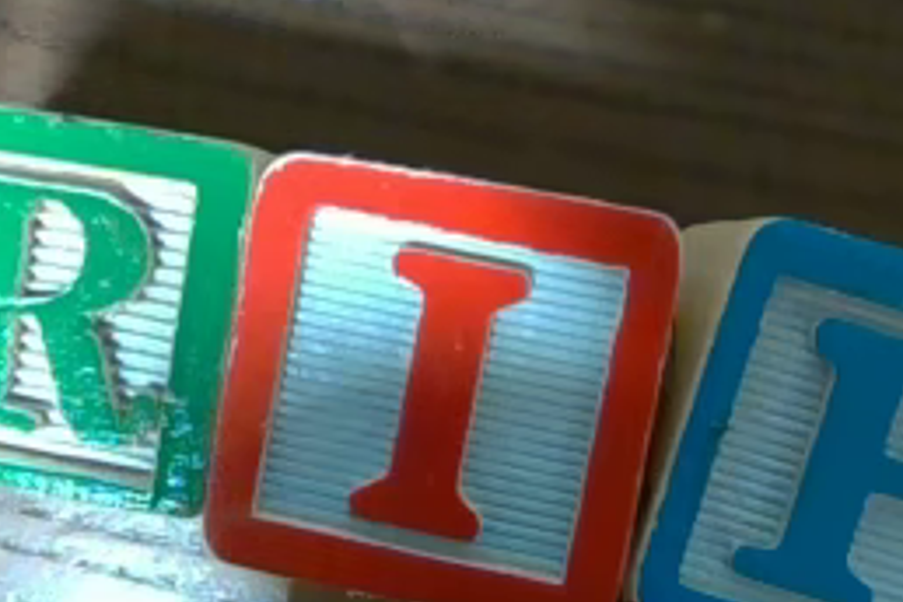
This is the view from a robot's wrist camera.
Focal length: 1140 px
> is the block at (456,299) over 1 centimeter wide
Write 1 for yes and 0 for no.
1
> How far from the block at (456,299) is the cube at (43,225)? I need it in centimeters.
3.0 centimeters
